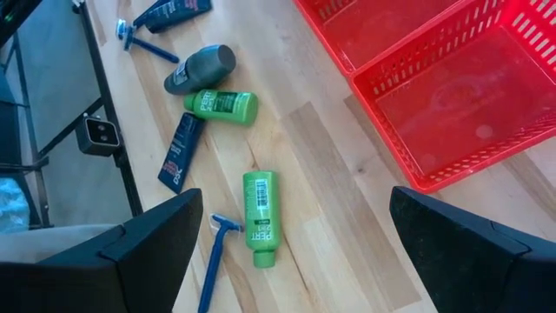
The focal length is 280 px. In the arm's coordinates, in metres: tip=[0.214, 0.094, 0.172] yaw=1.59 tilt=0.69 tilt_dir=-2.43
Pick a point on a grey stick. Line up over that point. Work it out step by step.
Grey stick: pixel (201, 69)
Going straight down, the gripper lands at: (376, 201)
Offset right in the image ≈ -0.185 m
Offset up in the image ≈ 0.153 m
Image right, in the arm's axes = (cos(yaw), sin(yaw)) = (cos(1.59), sin(1.59)) = (-0.019, 1.000)
Image up, in the arm's axes = (-sin(yaw), cos(yaw)) = (-1.000, -0.019)
Move = offset right × image right + offset up × image up = -0.185 × (-0.019, 1.000) + 0.153 × (-1.000, -0.019) = (-0.149, -0.188) m
New position = tip + move = (0.214, 0.094) + (-0.149, -0.188) = (0.065, -0.094) m
Length of the move = √((-0.149)² + (-0.188)²) = 0.240 m
Already lined up (within 0.02 m)? 0.240 ≥ 0.02, so no
